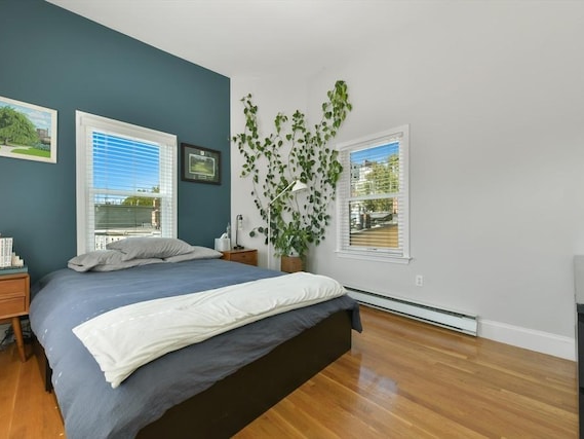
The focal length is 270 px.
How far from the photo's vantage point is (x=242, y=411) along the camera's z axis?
1.32 metres

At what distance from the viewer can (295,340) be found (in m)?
1.62

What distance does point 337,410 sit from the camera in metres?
1.43

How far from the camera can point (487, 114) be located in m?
2.31

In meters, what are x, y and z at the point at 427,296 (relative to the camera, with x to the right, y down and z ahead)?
(1.38, 0.78, 2.68)

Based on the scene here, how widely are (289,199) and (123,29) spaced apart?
274cm

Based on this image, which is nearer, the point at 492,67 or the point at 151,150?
the point at 492,67

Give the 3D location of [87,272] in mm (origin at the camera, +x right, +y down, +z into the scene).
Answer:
(-1717, 448, 2241)

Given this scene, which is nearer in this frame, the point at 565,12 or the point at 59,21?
the point at 565,12

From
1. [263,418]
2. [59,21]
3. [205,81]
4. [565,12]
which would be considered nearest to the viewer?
[263,418]

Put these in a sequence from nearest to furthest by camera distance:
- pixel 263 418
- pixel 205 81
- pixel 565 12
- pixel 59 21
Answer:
pixel 263 418 → pixel 565 12 → pixel 59 21 → pixel 205 81

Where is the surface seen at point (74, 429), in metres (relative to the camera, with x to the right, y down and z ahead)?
(-0.71, 0.68, 0.87)

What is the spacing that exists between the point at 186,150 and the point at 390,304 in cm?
309

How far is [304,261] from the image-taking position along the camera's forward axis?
3747mm

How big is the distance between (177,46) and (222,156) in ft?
4.54

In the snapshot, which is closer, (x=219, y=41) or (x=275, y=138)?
(x=219, y=41)

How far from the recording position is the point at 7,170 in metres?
2.30

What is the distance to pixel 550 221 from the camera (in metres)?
2.02

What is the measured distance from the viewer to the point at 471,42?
7.84ft

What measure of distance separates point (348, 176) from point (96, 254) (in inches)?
111

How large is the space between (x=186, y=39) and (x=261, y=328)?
3305 mm

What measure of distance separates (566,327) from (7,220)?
4.56m

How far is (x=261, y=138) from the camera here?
394 centimetres
